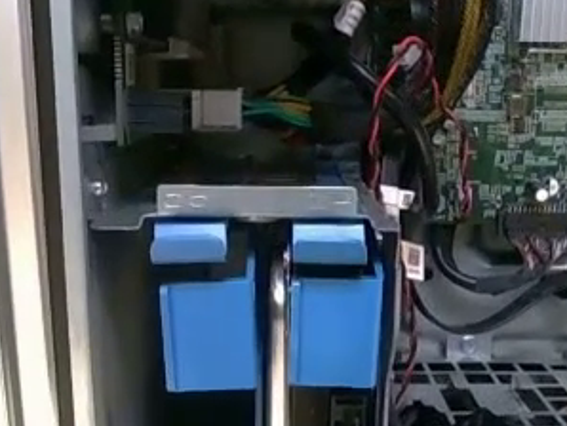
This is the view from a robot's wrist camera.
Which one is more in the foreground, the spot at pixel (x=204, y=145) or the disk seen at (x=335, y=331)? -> The disk seen at (x=335, y=331)
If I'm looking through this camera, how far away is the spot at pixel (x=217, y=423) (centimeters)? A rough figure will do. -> 29 cm
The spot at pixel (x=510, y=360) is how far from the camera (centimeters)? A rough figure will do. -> 33 cm
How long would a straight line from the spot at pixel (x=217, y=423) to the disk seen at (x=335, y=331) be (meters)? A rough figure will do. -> 0.14 m
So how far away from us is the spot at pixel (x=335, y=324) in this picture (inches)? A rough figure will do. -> 7 in
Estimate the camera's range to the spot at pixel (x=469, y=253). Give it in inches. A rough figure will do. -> 13 in
